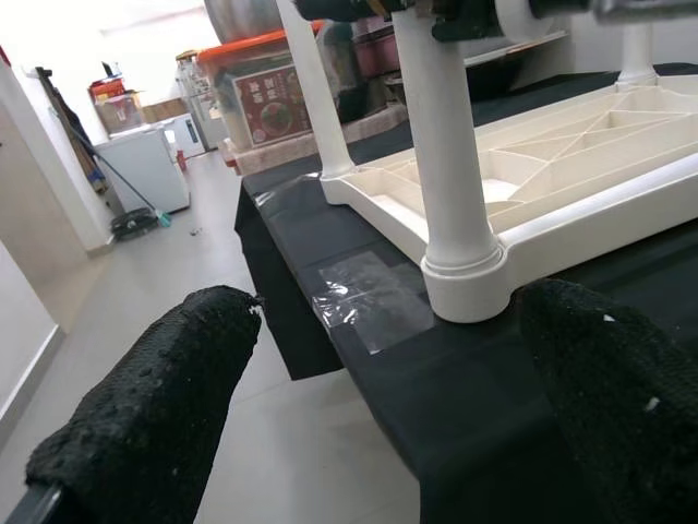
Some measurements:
What distance separates pixel (613, 328) from the camera? Round it. Say it as you would aloud.
Seven centimetres.
Tell me how far into the scene pixel (424, 69) sits, measured from the camera. Round it. Say it as you would aloud.
Twenty-three centimetres.
Which of pixel (472, 358) or pixel (372, 317) is the shorter distance from the camera?
Pixel (472, 358).
Tell me the distance from the camera to pixel (350, 362). Round it. Say it as you would aloud.
Twenty-seven centimetres.
Along the viewing direction, how far away is pixel (482, 406)? Round it. Say it as you would aloud.
Twenty-one centimetres.
